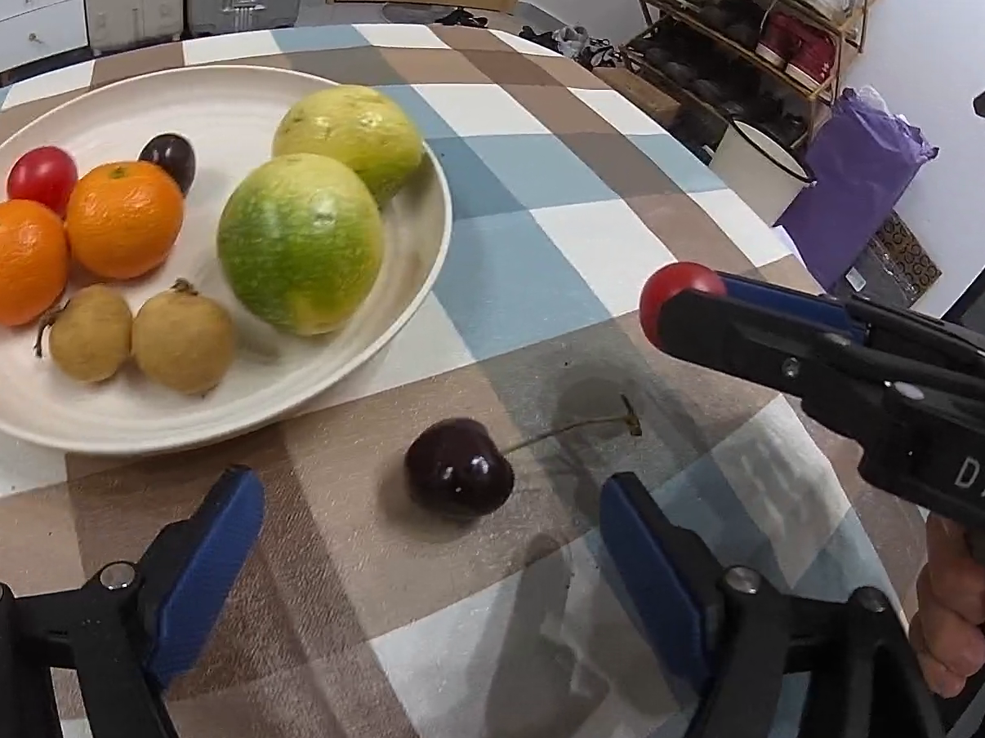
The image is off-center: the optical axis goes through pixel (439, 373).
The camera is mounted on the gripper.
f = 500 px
With axes x right, y down, z forward, give the vector in centimeters that goes from the camera to the dark cherry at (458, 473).
Answer:
0.7, 3.1, 11.4
